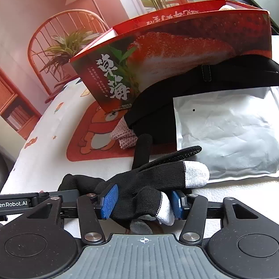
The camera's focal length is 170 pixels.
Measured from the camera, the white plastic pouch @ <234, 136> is 15.4 centimetres away.
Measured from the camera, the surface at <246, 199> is 12.9 centimetres away.
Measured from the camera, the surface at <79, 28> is 61.8 centimetres away.
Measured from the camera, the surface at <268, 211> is 11.1 centimetres away.
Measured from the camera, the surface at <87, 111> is 37.7 centimetres away.
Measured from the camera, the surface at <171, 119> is 20.1 centimetres away.
